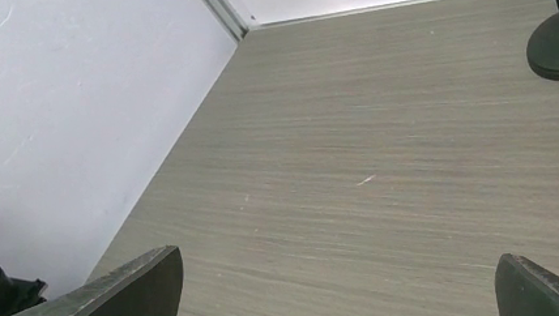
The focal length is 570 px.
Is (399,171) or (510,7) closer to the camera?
(399,171)

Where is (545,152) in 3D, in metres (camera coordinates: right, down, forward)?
(0.273, -0.007, 0.556)

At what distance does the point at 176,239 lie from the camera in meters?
0.816

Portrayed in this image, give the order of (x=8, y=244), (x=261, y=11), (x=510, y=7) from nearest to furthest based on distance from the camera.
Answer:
(x=510, y=7) < (x=8, y=244) < (x=261, y=11)

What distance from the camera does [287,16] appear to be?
3.532ft

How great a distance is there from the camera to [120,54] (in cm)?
101.1

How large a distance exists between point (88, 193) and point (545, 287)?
3.081 feet

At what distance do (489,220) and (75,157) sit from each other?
68.1 cm

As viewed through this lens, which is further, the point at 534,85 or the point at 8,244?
the point at 8,244

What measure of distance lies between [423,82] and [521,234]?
28.4 centimetres

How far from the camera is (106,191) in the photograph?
99.4cm

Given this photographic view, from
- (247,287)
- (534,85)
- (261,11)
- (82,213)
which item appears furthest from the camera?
(261,11)

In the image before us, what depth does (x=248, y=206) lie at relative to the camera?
77.2 cm

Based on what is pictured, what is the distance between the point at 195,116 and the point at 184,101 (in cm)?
9.9

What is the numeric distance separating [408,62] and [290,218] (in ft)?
0.905

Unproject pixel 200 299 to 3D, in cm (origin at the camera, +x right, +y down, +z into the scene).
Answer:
(-9.7, 17.7, 70.6)

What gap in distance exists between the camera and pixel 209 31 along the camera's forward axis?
3.747 ft

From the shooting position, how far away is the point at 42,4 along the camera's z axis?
3.009ft

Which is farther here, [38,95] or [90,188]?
[90,188]

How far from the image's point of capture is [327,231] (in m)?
0.660

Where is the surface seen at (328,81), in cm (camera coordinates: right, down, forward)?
(7.6, -11.4, 85.9)

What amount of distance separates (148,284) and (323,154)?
0.632m

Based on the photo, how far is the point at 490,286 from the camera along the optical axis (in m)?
0.496
